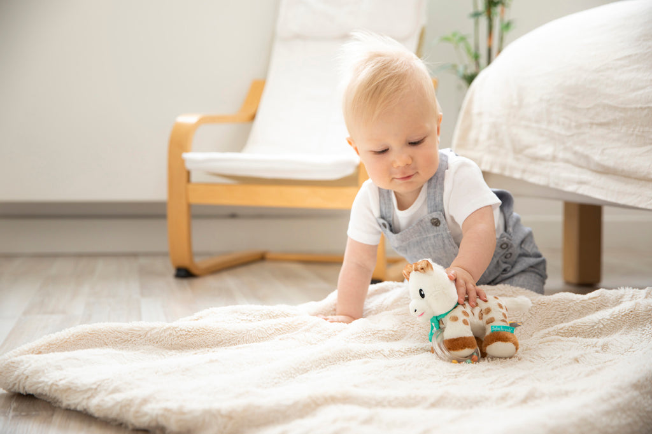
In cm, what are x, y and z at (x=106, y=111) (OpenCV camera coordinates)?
(-81, -39, 219)

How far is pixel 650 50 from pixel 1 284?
1649 millimetres

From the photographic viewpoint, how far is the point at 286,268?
6.40ft

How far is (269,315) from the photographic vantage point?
1017 mm

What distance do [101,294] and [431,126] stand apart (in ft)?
3.16

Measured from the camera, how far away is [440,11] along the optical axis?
240cm

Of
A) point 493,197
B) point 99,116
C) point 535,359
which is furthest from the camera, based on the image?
point 99,116

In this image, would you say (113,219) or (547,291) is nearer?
(547,291)

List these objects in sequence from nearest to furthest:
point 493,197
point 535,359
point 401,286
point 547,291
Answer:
1. point 535,359
2. point 493,197
3. point 401,286
4. point 547,291

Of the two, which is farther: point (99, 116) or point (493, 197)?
point (99, 116)

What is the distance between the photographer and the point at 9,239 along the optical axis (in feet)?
7.17

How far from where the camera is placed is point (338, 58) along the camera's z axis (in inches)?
85.2

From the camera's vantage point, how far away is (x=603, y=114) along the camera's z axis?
1147mm

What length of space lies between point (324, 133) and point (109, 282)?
34.5 inches

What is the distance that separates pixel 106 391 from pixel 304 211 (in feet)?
5.57

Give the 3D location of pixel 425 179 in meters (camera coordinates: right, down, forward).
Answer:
(0.17, -0.06, 1.00)

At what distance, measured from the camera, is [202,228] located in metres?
2.30

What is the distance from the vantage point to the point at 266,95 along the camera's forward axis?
220 cm

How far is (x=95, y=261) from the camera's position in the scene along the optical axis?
2.07 m

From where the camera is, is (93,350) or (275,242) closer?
(93,350)

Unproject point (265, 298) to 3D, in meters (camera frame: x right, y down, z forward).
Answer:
(-0.15, 0.20, 1.47)

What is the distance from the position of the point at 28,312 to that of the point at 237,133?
119cm

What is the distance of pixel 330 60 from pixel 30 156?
1135mm
